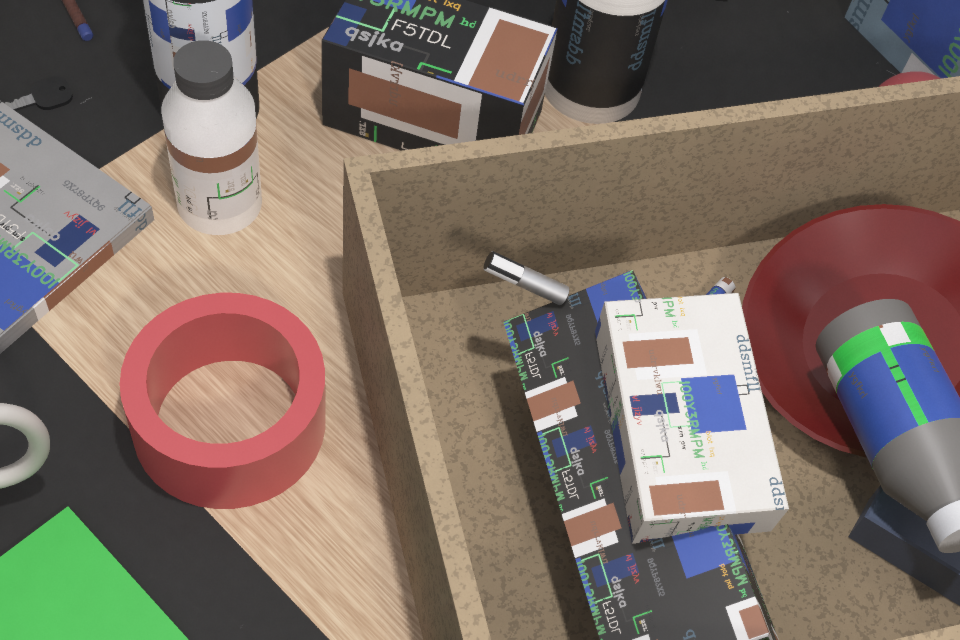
range to the key at column 45, row 95 - 31.9 inches
depth at the box at column 688, row 417 - 23.5 inches
the spot at pixel column 202, row 31 depth estimate - 28.6 inches
direct distance the key at column 45, row 95–the spot at pixel column 202, row 31 - 5.6 inches
the bottle at column 212, row 141 depth from viewpoint - 27.6 inches
the spot at pixel column 558, row 337 distance from viewpoint - 25.9 inches
the spot at pixel column 116, row 426 depth estimate - 27.4 inches
